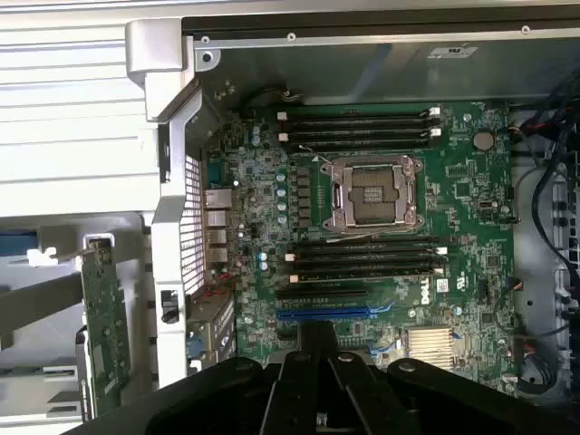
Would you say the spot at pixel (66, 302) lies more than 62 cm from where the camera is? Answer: No.
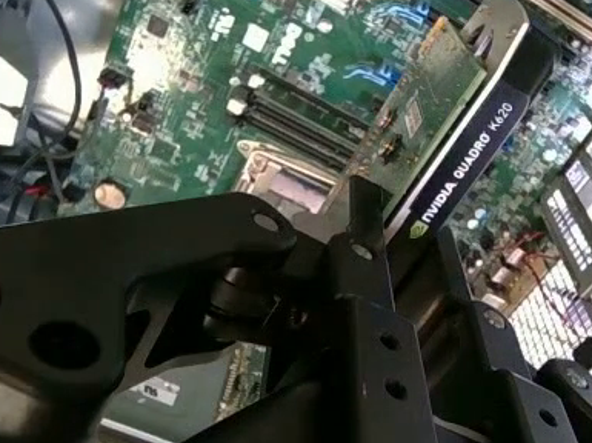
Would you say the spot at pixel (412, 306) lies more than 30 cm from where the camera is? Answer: No.
